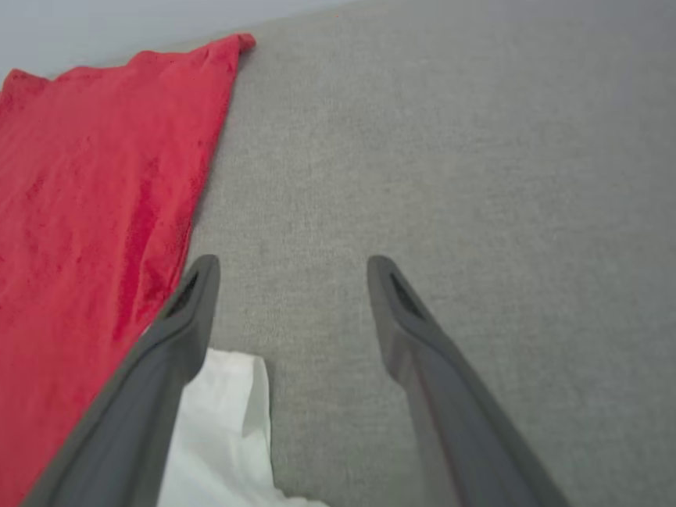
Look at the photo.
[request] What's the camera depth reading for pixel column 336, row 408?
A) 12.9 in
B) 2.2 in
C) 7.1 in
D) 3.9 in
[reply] C
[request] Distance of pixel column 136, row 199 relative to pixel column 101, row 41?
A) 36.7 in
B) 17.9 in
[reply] B
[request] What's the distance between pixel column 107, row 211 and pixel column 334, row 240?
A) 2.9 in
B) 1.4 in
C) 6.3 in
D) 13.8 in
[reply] C
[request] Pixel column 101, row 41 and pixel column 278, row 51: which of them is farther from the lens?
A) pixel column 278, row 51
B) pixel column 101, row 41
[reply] B
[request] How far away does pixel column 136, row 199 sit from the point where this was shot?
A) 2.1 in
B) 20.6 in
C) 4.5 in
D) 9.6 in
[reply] D
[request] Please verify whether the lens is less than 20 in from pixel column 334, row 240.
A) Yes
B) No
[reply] A
